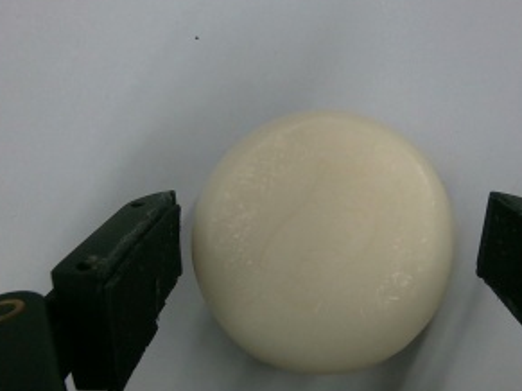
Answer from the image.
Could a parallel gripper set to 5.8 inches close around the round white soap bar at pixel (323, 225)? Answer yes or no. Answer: Yes.
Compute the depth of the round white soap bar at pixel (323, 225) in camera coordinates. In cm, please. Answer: Approx. 9.0 centimetres.
